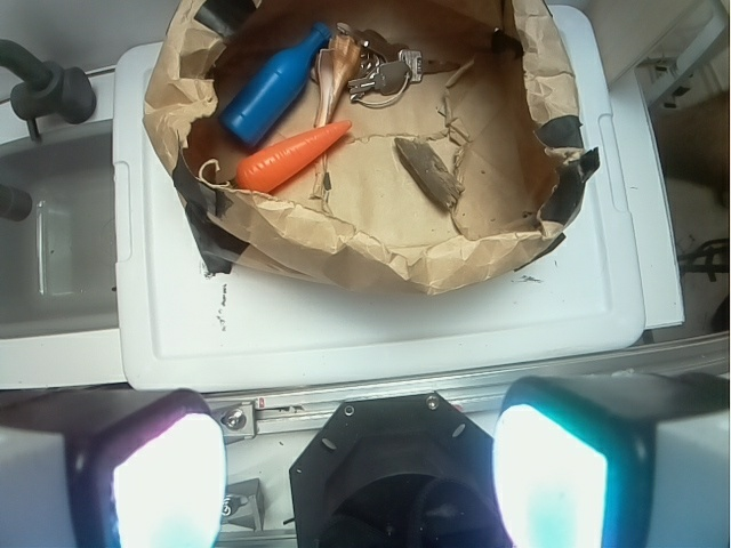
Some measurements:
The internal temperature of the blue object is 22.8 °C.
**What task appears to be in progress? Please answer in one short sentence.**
A robotic gripper appears to be positioned to pick items out of an open container.

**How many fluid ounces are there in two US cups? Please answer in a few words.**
16 fluid ounces

**Please determine how far apart the carrot at pixel x=292, y=156 and the bottle at pixel x=274, y=85 are.**
5.9 cm.

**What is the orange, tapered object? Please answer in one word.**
Carrot

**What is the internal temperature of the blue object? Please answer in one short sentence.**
The internal temperature of the blue object is 22.8 °C.

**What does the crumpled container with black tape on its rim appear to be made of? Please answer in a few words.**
Brown paper

